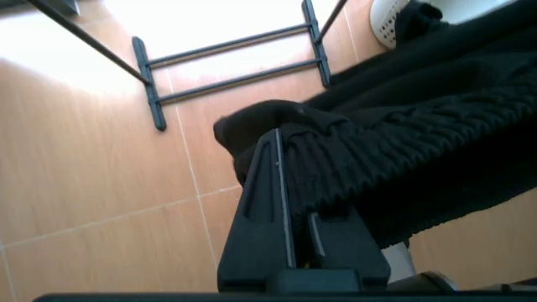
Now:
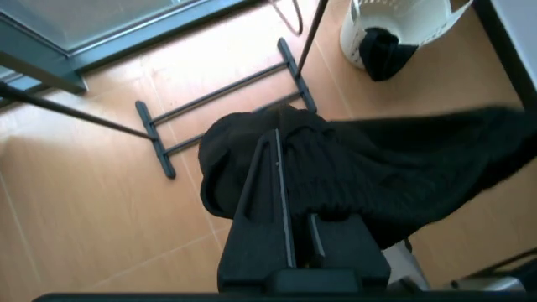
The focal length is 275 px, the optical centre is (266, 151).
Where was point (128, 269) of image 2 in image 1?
[98, 221]
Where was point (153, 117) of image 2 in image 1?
[150, 58]
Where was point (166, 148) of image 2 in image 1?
[160, 95]
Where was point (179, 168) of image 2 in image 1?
[171, 120]
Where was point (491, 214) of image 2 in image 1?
[489, 223]
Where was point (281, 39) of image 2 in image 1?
out of view
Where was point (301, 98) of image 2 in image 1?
[317, 68]
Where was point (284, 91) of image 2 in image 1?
[300, 56]
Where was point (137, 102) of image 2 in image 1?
[134, 38]
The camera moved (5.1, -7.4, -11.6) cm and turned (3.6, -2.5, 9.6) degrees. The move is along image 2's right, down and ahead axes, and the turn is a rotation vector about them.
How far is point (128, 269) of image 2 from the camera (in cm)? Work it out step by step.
Match in image 1: (98, 221)
Lens distortion: small
Without the rotation = (98, 221) rotated by (-3.6, 2.5, -9.6) degrees = (126, 264)
Disparity in y = 264 − 269 = -5 px, too small to triangulate
Depth by eye ≈ 126.8 cm
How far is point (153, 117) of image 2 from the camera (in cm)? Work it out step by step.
Match in image 1: (150, 58)
Lens distortion: small
Without the rotation = (150, 58) rotated by (-3.6, 2.5, -9.6) degrees = (154, 97)
Disparity in y = 97 − 117 = -20 px
Pixels from centre = 97 − 151 = -54 px
Depth = (focal length × move down − pixels from centre × move ahead) / disparity = (275 × (-7.4) − (-54) × (-11.6)) / (-20) = (-2035 − 626.4) / (-20) = -2661.4 / (-20) = 133.1 cm
